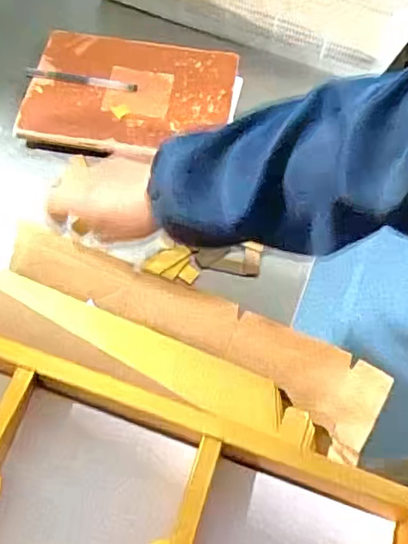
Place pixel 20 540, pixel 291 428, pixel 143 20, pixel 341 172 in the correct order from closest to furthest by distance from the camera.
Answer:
pixel 341 172 → pixel 20 540 → pixel 291 428 → pixel 143 20

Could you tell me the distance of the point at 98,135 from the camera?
25.56 inches

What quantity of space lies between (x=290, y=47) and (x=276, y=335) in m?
0.408

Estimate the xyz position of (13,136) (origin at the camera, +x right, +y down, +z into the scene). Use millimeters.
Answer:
(-229, -162, 657)

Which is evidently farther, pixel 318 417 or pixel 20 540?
pixel 318 417

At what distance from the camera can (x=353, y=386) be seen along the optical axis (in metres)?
0.509

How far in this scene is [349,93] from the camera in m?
0.362

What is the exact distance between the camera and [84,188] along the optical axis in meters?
0.650

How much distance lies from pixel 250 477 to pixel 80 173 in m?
0.385

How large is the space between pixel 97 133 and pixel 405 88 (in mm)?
399

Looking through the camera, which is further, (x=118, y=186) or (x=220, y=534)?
(x=118, y=186)

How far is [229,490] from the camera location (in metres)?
0.439

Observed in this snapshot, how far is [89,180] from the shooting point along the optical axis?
652 mm

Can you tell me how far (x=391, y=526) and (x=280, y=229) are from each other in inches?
8.81

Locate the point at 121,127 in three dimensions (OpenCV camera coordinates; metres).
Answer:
(-0.098, -0.171, 0.652)

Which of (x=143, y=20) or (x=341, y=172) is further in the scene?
(x=143, y=20)

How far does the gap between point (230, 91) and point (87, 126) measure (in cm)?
18.5

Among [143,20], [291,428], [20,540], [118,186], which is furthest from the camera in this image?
[143,20]

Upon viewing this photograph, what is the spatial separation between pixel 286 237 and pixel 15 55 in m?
0.697

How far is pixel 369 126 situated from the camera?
13.81 inches

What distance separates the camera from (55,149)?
2.177 ft

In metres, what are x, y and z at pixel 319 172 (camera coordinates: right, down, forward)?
(0.076, -0.066, 0.374)

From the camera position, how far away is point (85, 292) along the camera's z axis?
55.5 centimetres
